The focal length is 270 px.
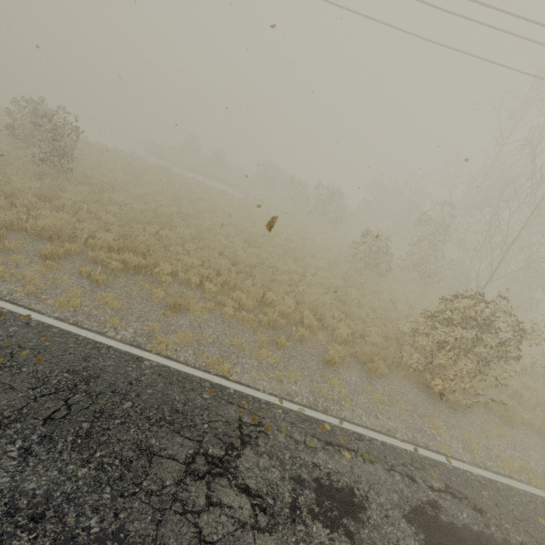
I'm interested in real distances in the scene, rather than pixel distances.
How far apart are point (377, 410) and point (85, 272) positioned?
8678 millimetres

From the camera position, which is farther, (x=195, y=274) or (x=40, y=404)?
(x=195, y=274)

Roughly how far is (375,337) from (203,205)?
1250 cm

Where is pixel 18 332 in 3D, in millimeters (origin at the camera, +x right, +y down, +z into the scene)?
(-4908, 1159, 5262)

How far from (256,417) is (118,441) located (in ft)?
7.74

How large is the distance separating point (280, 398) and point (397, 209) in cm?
2615

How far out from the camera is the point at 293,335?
8.18m

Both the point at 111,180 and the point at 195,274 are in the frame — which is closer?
the point at 195,274

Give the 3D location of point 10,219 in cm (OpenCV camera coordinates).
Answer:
(-813, -165, 846)

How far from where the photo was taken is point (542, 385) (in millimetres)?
10117

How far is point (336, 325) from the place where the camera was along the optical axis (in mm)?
9602

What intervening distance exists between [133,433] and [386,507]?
438 cm

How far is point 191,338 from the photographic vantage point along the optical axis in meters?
6.89

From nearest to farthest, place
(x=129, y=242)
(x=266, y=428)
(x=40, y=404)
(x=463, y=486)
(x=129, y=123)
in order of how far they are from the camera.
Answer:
(x=40, y=404), (x=266, y=428), (x=463, y=486), (x=129, y=242), (x=129, y=123)

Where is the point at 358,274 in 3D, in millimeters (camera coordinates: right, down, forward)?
(4991, 123, 15734)

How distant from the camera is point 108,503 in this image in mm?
3482

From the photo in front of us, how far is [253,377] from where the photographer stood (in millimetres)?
6418

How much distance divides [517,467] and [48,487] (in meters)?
9.65

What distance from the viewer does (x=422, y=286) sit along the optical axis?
1772 centimetres

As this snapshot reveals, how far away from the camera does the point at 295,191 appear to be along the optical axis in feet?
88.7

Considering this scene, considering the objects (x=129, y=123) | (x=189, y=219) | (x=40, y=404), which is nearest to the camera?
(x=40, y=404)

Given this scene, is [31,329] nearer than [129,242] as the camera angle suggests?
Yes

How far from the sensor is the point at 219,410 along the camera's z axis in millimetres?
5191
